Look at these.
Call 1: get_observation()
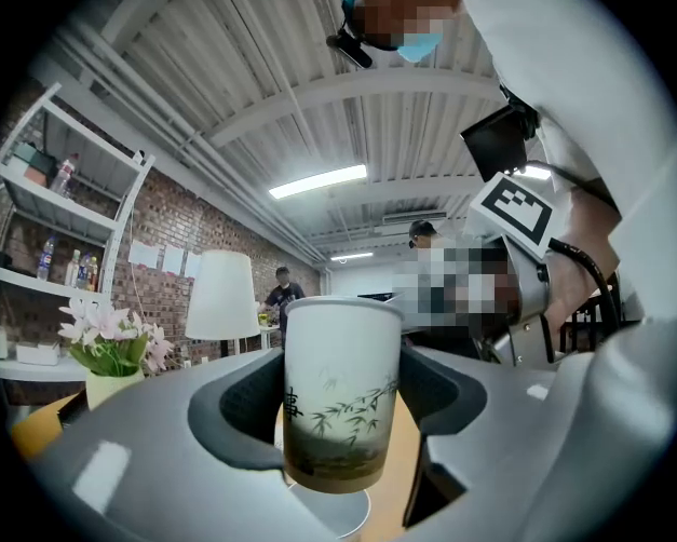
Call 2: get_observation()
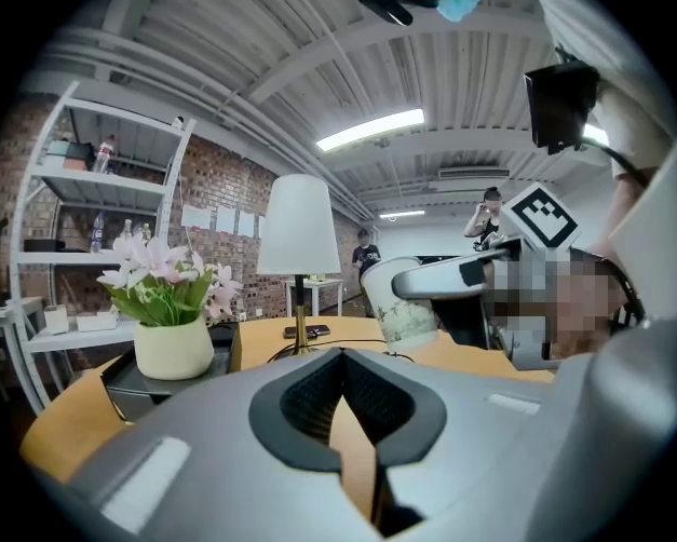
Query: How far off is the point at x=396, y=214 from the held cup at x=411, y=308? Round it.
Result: 4.3 m
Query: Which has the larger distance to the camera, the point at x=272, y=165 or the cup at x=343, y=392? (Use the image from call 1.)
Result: The point at x=272, y=165
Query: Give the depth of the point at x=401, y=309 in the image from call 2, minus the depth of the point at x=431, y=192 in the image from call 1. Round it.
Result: -2.2 m
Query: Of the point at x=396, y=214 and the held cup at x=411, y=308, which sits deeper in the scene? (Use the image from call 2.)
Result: The point at x=396, y=214
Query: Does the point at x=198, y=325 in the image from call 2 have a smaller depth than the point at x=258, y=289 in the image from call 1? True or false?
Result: True
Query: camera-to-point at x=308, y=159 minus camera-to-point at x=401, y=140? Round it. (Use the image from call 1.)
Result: 0.3 m
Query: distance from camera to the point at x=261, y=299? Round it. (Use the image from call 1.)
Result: 2.7 m
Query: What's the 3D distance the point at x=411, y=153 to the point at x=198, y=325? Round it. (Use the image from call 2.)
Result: 2.8 m
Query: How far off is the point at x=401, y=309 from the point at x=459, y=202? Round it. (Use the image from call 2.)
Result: 5.6 m
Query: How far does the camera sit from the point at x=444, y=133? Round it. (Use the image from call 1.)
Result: 1.5 m
